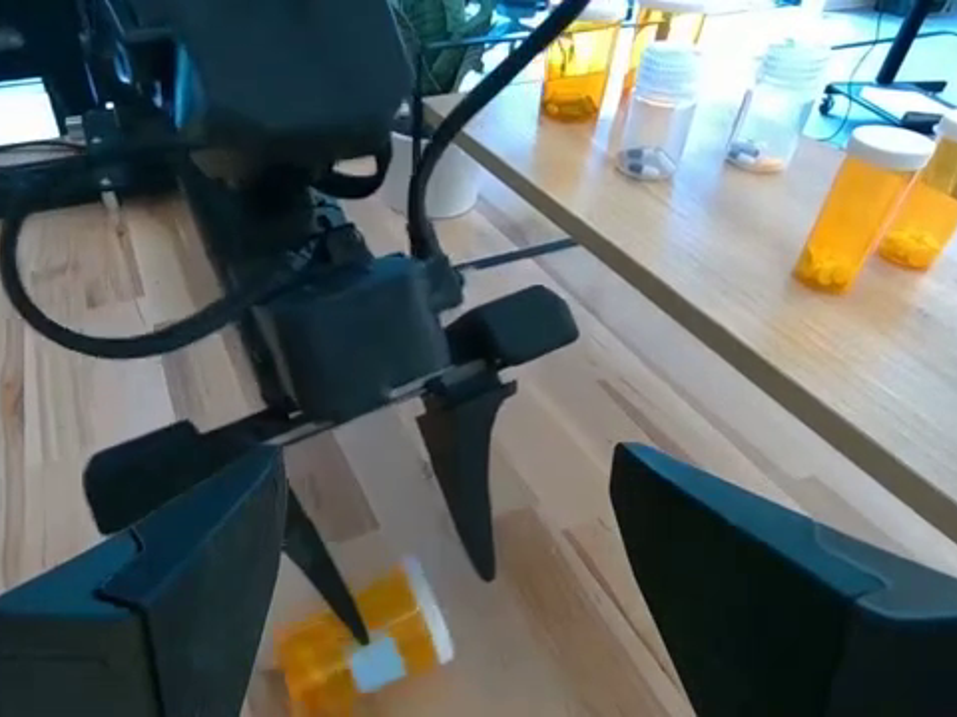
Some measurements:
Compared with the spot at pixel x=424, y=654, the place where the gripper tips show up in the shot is higher.
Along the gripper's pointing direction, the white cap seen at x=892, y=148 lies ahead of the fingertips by 5.7 in.
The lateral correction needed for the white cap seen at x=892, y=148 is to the right.
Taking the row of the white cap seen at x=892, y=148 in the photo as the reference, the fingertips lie below it.
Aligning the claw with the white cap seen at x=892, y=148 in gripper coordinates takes 6.5 in right and 1.8 in up.
